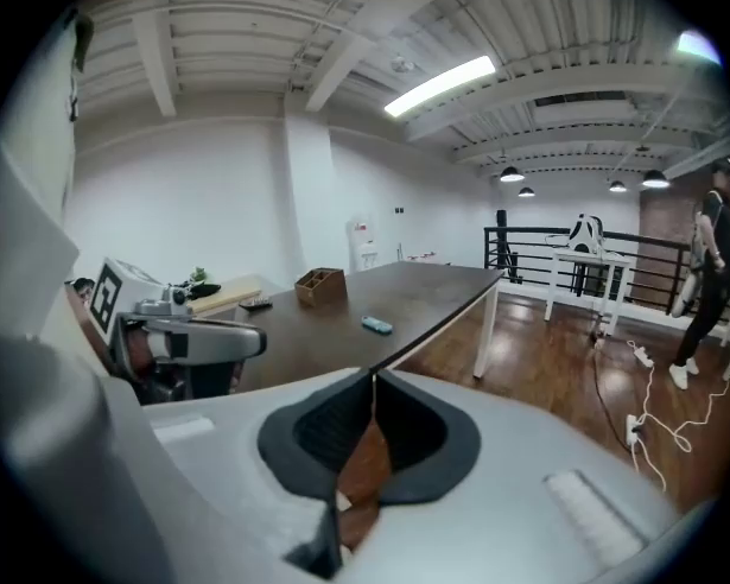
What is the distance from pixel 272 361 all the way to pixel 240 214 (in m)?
1.874

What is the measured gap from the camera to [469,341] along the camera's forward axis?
1.346m

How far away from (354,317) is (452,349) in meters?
1.132

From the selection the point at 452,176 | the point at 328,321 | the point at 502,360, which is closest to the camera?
the point at 328,321

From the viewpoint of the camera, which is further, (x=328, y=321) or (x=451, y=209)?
(x=451, y=209)

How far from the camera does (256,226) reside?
5.503 ft

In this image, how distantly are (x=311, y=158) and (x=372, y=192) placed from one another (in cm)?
97.6

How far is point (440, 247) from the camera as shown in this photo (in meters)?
3.364

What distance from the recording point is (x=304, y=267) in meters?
1.901

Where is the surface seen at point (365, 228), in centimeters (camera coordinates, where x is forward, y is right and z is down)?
(213.6, -0.4, -78.9)

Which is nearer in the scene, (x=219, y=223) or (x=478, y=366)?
(x=478, y=366)

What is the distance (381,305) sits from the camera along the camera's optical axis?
0.581m

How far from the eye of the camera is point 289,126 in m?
1.379

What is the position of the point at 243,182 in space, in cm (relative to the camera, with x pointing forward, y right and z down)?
(148.4, -127.7, -112.5)

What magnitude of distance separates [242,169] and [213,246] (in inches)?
33.66

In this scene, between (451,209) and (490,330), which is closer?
(490,330)

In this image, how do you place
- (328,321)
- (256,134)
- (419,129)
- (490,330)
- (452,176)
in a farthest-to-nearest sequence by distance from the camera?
1. (452,176)
2. (419,129)
3. (256,134)
4. (490,330)
5. (328,321)

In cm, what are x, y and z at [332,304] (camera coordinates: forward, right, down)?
(64.6, -11.7, 4.6)

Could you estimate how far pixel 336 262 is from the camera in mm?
2105

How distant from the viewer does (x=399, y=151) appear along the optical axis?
2386mm

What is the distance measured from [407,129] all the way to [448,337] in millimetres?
3127

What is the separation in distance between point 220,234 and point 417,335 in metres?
2.051

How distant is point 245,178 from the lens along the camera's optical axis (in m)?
1.479
